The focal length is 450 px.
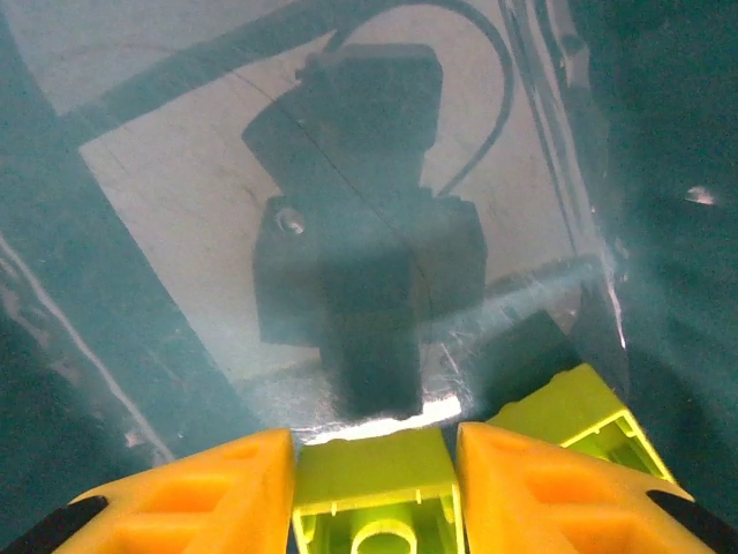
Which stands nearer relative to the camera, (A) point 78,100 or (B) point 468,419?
(A) point 78,100

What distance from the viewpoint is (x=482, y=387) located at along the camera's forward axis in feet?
0.39

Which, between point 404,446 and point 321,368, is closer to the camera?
point 404,446

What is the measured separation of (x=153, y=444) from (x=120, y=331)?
34 millimetres

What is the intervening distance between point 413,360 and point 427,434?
0.03 meters

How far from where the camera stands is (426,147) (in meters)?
0.10

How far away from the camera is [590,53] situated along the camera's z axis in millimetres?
87

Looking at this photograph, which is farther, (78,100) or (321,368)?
(321,368)

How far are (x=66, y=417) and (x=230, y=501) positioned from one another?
0.228 ft

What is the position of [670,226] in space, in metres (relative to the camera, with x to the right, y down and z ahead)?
(0.061, -0.010, 0.090)

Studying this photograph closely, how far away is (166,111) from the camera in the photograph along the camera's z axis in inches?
3.68

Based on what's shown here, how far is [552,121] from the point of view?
0.311ft

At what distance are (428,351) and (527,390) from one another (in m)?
0.03

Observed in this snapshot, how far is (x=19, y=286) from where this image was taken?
103 millimetres

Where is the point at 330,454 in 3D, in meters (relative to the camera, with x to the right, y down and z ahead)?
(-0.008, 0.036, 0.092)

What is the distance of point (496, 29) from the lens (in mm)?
89

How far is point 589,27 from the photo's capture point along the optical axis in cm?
8.5

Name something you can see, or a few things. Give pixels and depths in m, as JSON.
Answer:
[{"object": "lime brick", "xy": [371, 492], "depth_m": 0.080}]
